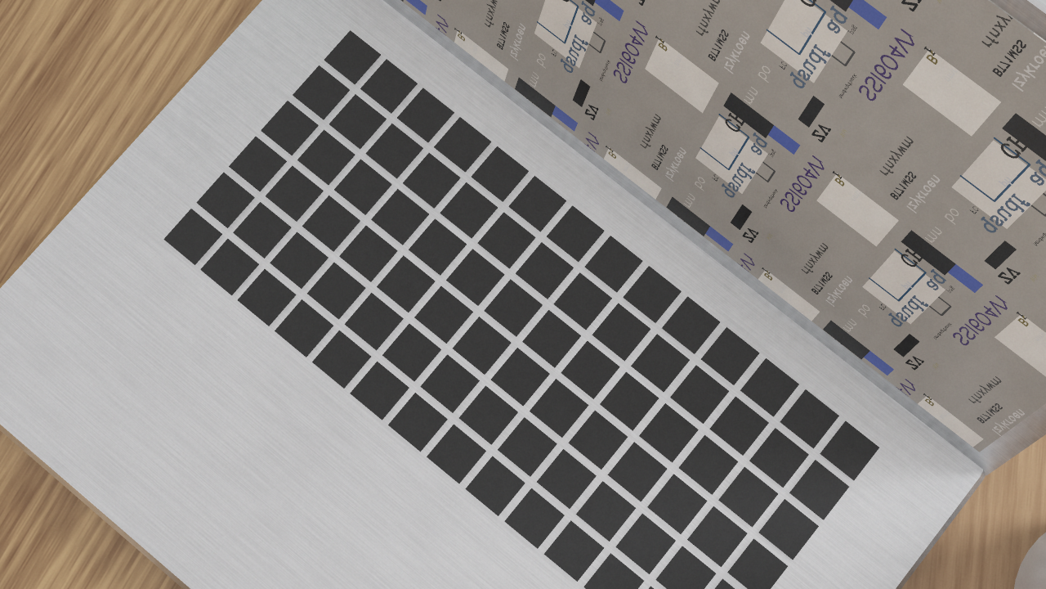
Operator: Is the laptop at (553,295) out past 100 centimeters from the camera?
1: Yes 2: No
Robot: 2
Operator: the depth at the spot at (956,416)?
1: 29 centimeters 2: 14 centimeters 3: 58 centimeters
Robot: 3
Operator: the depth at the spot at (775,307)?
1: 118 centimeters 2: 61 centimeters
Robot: 2
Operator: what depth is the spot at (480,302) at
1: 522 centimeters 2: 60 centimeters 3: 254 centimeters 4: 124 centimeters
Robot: 2
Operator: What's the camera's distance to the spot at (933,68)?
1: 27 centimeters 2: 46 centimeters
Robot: 2
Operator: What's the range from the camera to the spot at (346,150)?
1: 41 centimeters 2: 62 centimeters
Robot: 2
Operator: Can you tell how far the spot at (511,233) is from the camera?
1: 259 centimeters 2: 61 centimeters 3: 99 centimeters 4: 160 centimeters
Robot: 2
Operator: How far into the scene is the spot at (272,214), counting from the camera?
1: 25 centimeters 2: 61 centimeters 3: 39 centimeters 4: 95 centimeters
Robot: 2
